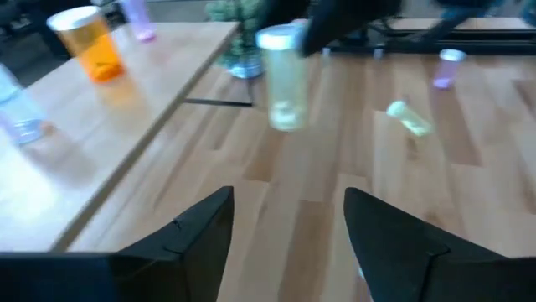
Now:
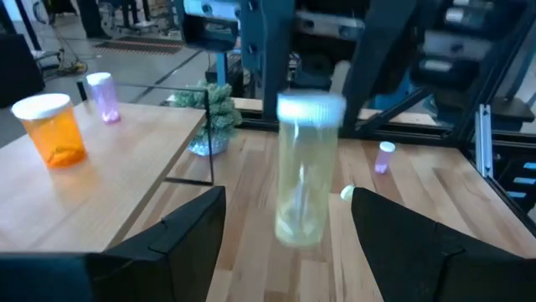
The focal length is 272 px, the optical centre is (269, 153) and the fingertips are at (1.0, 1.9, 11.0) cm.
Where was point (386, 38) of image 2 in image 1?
out of view
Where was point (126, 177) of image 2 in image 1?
[159, 88]
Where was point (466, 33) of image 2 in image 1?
out of view
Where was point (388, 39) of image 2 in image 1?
out of view
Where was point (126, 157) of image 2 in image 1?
[159, 71]
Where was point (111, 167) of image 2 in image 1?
[147, 81]
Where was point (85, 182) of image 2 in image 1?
[124, 93]
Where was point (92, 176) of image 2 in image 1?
[130, 88]
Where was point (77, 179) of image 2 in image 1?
[117, 91]
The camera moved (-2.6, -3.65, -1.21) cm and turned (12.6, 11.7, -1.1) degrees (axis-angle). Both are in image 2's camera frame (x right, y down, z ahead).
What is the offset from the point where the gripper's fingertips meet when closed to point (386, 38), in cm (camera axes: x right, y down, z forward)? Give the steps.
Match in image 1: out of view, so can't triangulate
Estimated depth ≈ 11.4 cm
Right of the camera = (x - centre x) · depth / focal length = (386 - 269) · 11.4 / 272 = 4.9 cm
Down from the camera = (y - centre y) · depth / focal length = (38 - 153) · 11.4 / 272 = -4.8 cm
From the fingertips = (right, down, depth) - fingertips = (4.9, -4.8, 11.4) - (1.0, 1.9, 11.0) = (3.9, -6.7, 0.4) cm
Between the fingers? no
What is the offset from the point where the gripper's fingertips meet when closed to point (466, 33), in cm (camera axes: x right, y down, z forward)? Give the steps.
Match in image 1: out of view, so can't triangulate
Estimated depth ≈ 12.8 cm
Right of the camera = (x - centre x) · depth / focal length = (466 - 269) · 12.8 / 272 = 9.3 cm
Down from the camera = (y - centre y) · depth / focal length = (33 - 153) · 12.8 / 272 = -5.6 cm
From the fingertips = (right, down, depth) - fingertips = (9.3, -5.6, 12.8) - (1.0, 1.9, 11.0) = (8.3, -7.5, 1.8) cm
Between the fingers? no
